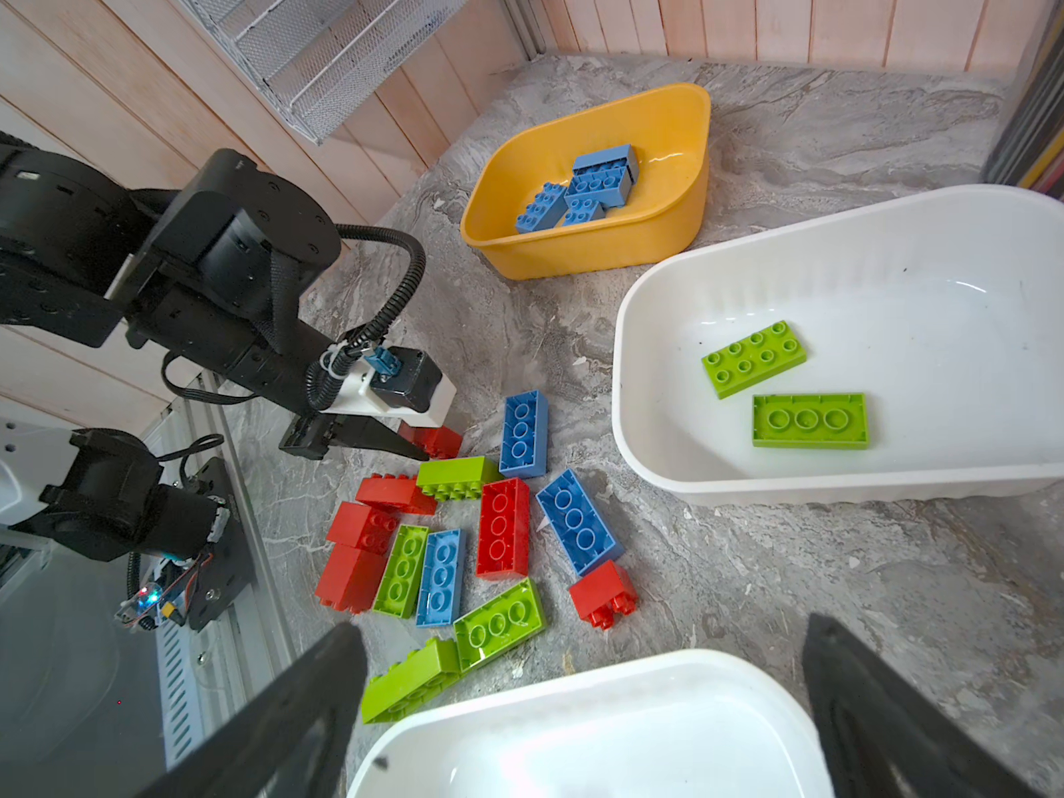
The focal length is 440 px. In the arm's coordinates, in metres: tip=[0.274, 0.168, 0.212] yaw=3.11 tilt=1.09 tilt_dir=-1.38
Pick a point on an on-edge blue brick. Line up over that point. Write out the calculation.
On-edge blue brick: at (525, 405)
Where the gripper would land: (692, 673)
Gap right in the image ≈ -0.117 m
Gap up in the image ≈ 0.183 m
Image right, in the arm's axes = (cos(yaw), sin(yaw)) = (cos(3.11), sin(3.11)) = (-1.000, 0.032)
Image up, in the arm's axes = (-sin(yaw), cos(yaw)) = (-0.032, -1.000)
Move = gap right × image right + gap up × image up = -0.117 × (-1.000, 0.032) + 0.183 × (-0.032, -1.000) = (0.111, -0.187) m
Goal = tip + move = (0.274, 0.168) + (0.111, -0.187) = (0.385, -0.019) m
Length of the move = √(0.111² + (-0.187)²) = 0.217 m
Lined up already (within 0.02 m)? 0.217 ≥ 0.02, so no
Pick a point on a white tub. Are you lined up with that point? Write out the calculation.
White tub: at (955, 300)
Where the gripper would land: (692, 673)
Gap right in the image ≈ 0.187 m
Gap up in the image ≈ 0.189 m
Image right, in the arm's axes = (cos(yaw), sin(yaw)) = (cos(3.11), sin(3.11)) = (-1.000, 0.032)
Image up, in the arm's axes = (-sin(yaw), cos(yaw)) = (-0.032, -1.000)
Move = gap right × image right + gap up × image up = 0.187 × (-1.000, 0.032) + 0.189 × (-0.032, -1.000) = (-0.193, -0.183) m
Goal = tip + move = (0.274, 0.168) + (-0.193, -0.183) = (0.081, -0.015) m
Length of the move = √((-0.193)² + (-0.183)²) = 0.266 m
Lined up (within 0.02 m)? 0.266 ≥ 0.02, so no
